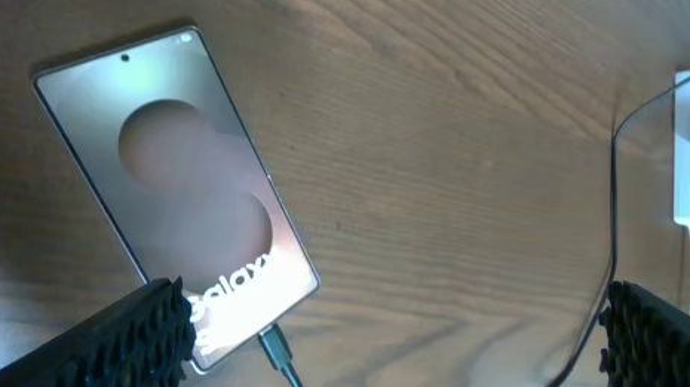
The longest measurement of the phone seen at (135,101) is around 16 cm.
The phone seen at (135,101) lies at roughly 23 cm from the camera.
